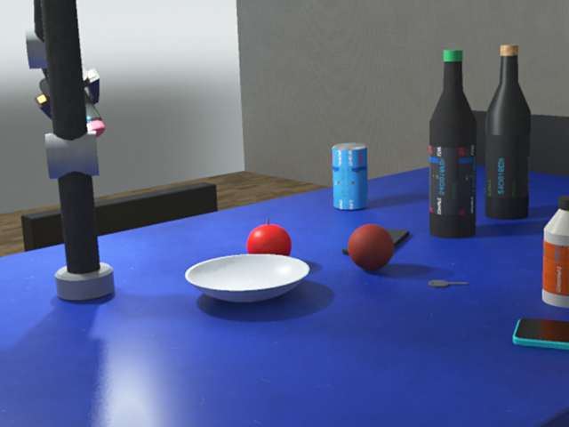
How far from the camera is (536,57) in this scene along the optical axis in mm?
4479

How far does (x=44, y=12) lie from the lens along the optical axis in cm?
110.3

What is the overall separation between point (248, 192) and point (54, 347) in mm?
4856

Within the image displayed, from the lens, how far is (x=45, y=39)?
3.641 feet

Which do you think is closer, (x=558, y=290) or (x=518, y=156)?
(x=558, y=290)

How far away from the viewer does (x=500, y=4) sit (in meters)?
4.593

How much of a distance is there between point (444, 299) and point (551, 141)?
2.999 feet

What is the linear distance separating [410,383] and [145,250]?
660mm

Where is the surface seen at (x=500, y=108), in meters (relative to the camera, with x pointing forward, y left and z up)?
(1.461, -0.372, 0.180)

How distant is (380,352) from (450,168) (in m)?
0.512

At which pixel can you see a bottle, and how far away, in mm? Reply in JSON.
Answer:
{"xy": [508, 144], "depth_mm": 1465}

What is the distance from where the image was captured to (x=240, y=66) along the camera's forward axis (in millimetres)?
6477

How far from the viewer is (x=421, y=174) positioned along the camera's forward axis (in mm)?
1951

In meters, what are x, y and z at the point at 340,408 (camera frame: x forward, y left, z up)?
(0.801, -0.053, -0.184)

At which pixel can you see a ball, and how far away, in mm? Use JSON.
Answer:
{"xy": [371, 247], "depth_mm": 1197}

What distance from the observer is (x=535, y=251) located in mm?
1295

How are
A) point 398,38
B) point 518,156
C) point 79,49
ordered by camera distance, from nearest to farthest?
point 79,49 < point 518,156 < point 398,38

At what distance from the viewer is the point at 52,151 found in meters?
1.104

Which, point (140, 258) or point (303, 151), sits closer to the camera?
point (140, 258)
